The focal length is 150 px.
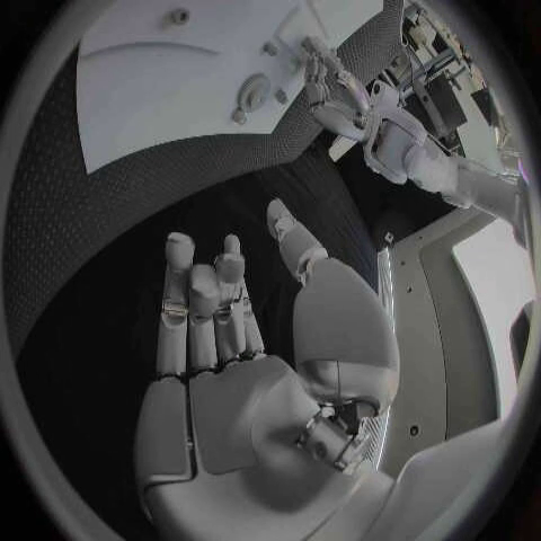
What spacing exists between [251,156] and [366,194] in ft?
9.984

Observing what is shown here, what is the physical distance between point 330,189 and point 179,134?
8.032ft

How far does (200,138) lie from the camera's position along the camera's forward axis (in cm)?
20.1

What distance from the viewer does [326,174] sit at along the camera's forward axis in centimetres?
211.4

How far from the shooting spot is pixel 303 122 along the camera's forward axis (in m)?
0.405

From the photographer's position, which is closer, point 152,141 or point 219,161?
point 152,141

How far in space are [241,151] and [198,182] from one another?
12.3 cm

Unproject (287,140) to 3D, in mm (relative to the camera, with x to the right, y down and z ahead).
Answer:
(77, -363, 456)

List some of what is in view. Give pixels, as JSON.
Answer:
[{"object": "board", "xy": [147, 80]}]

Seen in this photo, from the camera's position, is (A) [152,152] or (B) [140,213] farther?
(B) [140,213]

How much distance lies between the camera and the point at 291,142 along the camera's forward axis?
19.38 inches

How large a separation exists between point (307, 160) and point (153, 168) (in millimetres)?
2124

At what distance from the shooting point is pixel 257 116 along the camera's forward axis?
9.86 inches

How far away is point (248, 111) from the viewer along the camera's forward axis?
0.203m

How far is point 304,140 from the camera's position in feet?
1.836

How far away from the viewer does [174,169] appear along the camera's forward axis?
21.2cm

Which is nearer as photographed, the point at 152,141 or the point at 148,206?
the point at 152,141

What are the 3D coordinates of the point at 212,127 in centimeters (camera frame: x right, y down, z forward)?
(-8.8, -18.8, 20.0)
